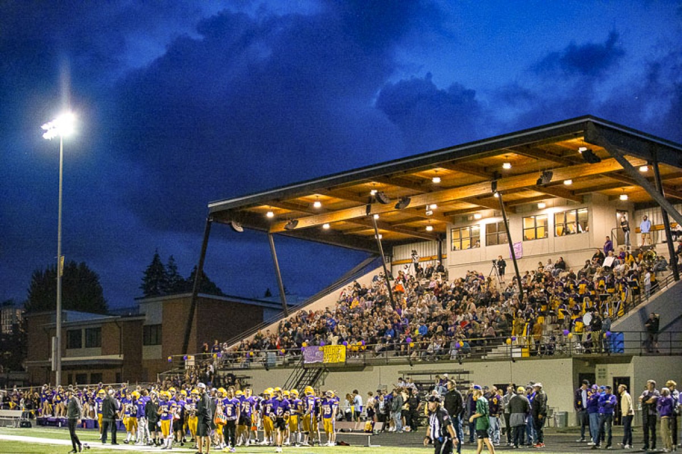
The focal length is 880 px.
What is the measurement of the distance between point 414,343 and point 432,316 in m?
4.05

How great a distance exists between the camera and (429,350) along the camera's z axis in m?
37.4

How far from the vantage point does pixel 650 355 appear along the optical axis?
3262 cm

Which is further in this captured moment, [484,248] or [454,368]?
[484,248]

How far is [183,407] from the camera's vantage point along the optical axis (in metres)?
28.0

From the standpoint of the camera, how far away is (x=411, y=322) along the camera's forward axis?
4250 centimetres

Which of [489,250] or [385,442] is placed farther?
[489,250]

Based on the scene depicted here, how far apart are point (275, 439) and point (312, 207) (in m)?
21.6

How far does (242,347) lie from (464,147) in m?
19.8

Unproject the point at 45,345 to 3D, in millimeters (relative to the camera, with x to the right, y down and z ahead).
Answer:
(-21497, 8669, 64312)

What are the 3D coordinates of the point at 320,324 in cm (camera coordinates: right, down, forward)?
(-107, 517, 4684)

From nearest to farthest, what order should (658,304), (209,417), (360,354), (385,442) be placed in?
(209,417) < (385,442) < (658,304) < (360,354)

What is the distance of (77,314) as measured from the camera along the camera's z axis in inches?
2625

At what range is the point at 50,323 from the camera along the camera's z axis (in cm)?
6444

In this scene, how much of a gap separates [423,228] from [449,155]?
52.3 feet

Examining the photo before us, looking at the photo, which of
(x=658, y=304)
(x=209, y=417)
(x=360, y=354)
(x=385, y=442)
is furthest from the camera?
(x=360, y=354)

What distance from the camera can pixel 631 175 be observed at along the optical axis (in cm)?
3161

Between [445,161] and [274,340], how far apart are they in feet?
53.2

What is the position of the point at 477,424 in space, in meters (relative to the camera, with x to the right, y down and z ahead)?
(3.03, 4.38, 19.58)

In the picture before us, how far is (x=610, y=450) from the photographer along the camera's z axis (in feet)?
75.8

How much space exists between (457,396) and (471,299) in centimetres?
2251

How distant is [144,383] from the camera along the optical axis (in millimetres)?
51375
